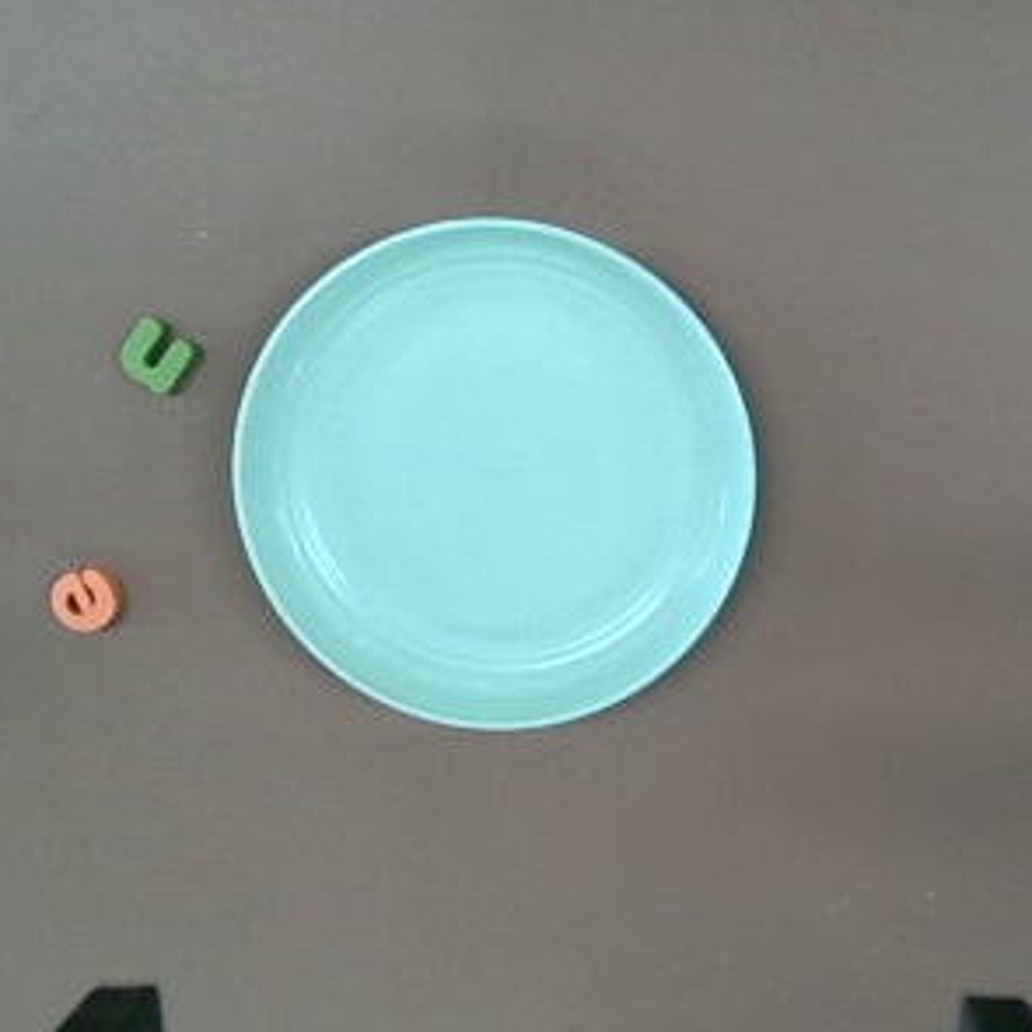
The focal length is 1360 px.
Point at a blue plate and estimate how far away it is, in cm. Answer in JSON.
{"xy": [495, 449], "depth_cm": 53.5}
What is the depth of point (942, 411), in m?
0.538
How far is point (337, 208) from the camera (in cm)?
51.9
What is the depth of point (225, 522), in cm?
54.6
